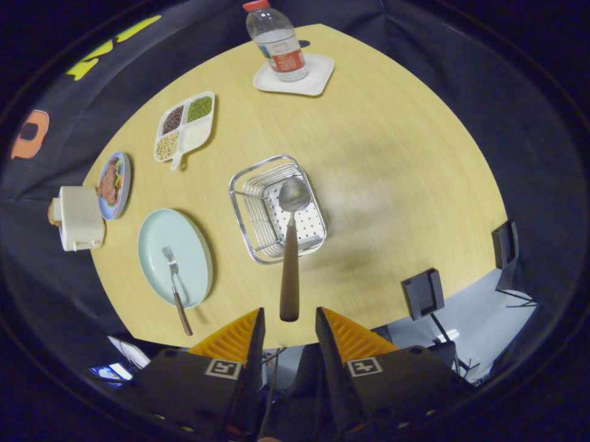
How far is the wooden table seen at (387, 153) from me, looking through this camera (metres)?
~0.249 metres

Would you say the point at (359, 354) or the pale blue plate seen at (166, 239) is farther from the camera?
The pale blue plate seen at (166, 239)

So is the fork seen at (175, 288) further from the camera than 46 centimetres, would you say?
Nope

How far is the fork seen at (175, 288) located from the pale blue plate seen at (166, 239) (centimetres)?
~11.1 centimetres

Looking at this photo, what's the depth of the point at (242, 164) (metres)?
~0.297 metres

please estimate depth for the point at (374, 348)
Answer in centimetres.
~7.3 centimetres

